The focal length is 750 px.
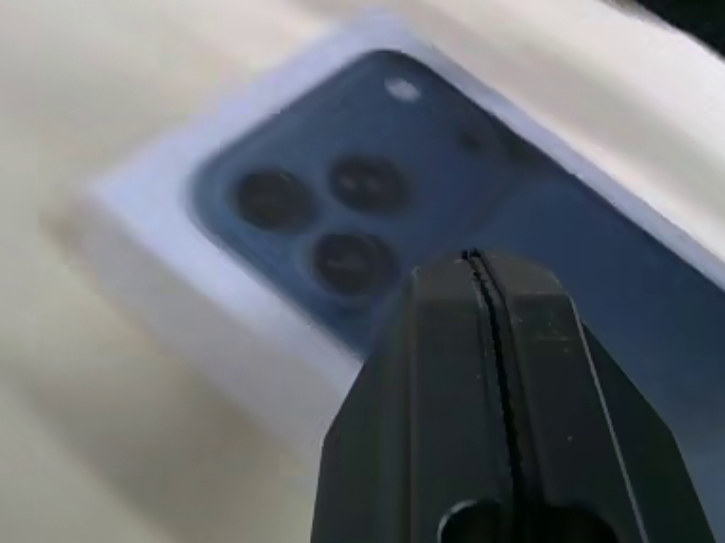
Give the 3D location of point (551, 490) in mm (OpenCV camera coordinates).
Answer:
(15, 17, 59)

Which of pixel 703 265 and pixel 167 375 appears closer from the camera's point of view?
pixel 167 375

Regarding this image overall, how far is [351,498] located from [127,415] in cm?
6.7

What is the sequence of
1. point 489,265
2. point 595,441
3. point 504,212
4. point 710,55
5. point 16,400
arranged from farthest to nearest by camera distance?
point 710,55 → point 504,212 → point 16,400 → point 489,265 → point 595,441

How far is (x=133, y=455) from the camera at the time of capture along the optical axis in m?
0.116

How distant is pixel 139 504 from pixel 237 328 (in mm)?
30

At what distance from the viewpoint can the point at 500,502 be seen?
60 millimetres

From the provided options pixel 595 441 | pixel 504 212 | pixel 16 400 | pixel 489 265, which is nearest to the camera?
pixel 595 441

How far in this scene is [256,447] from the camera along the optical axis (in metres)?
0.124

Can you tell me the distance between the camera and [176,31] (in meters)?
0.198

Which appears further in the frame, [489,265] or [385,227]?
[385,227]

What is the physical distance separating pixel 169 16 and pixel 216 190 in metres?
0.092

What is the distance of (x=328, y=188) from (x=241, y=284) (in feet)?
0.082

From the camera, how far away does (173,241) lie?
0.416ft

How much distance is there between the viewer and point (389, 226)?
5.34 inches

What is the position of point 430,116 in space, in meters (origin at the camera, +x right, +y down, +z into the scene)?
(0.015, -0.034, 0.162)

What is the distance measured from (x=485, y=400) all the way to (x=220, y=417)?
0.223ft

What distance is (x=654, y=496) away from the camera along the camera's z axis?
6.1 cm

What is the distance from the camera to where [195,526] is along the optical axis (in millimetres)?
113

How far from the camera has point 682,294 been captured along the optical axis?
0.159m

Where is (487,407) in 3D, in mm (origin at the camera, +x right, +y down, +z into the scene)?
(11, 12, 66)
